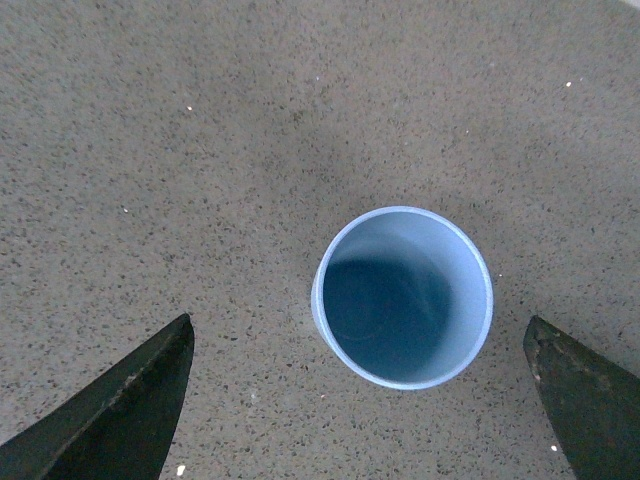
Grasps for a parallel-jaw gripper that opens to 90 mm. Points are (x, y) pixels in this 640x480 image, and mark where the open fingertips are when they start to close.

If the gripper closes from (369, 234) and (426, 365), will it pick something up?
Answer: No

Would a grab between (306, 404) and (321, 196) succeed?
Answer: No

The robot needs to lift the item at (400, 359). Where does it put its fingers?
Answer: [[357, 205], [441, 399]]

